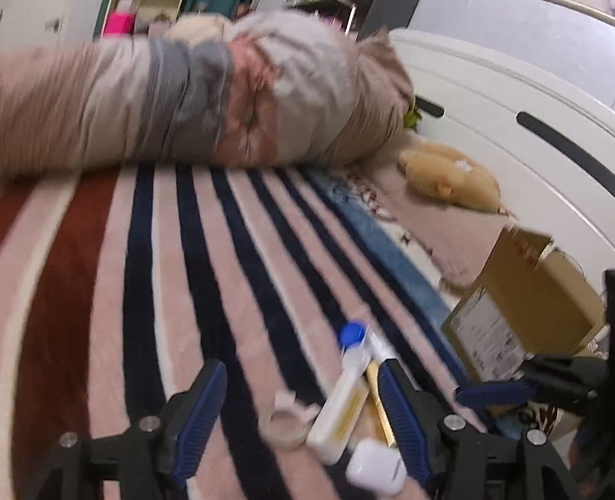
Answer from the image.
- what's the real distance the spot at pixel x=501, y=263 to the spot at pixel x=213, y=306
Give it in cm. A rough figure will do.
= 31
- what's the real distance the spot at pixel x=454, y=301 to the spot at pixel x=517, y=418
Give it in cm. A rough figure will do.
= 21
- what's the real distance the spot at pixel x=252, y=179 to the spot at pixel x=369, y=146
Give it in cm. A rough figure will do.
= 30
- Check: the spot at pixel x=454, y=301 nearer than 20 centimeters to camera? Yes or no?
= No.
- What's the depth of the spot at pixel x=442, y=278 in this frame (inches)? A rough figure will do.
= 18
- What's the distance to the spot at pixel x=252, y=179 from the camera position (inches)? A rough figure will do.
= 22
